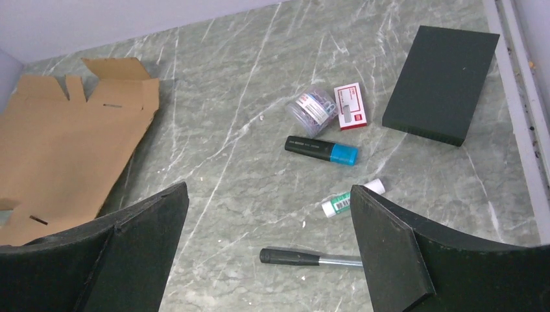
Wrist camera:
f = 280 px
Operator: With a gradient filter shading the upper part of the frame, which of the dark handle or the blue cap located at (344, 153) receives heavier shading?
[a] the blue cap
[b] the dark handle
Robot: a
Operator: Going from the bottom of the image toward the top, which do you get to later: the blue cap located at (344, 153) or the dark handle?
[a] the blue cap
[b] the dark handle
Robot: a
